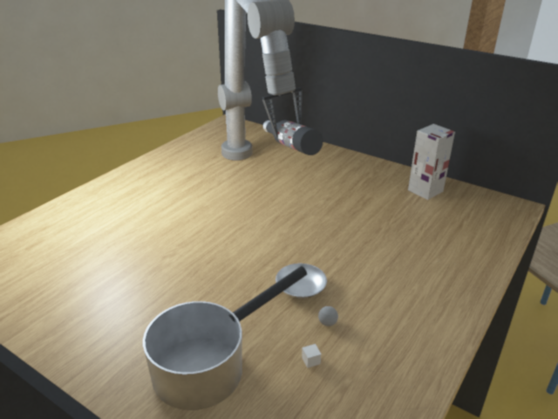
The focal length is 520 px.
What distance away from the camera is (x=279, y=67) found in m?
1.194

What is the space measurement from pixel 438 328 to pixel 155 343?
0.556 metres

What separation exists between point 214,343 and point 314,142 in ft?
1.617

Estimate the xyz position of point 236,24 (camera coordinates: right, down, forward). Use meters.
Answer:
(-0.116, -0.507, 1.435)

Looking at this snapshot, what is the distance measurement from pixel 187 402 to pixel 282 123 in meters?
0.684

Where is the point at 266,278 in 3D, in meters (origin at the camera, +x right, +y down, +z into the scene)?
(-0.029, 0.157, 1.187)

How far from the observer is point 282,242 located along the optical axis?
1305 millimetres

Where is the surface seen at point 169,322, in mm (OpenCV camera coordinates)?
(-204, 211, 980)

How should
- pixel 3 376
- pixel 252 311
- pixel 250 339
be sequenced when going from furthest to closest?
1. pixel 250 339
2. pixel 252 311
3. pixel 3 376

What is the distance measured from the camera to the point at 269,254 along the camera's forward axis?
126.3 cm

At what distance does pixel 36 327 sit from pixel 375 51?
3.772 ft

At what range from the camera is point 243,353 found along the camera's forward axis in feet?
3.283

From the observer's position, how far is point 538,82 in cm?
132.8

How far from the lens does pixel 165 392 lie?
2.907ft

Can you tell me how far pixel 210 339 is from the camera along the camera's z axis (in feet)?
3.369

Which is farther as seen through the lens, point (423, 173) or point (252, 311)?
point (423, 173)

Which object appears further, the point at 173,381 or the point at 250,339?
the point at 250,339

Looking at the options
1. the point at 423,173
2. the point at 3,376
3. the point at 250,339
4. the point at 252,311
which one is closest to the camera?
the point at 3,376

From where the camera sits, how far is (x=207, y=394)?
881 millimetres

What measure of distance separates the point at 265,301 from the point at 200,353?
6.28 inches

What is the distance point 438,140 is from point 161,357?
881mm

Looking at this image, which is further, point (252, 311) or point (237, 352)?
point (252, 311)

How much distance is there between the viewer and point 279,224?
1.370 metres
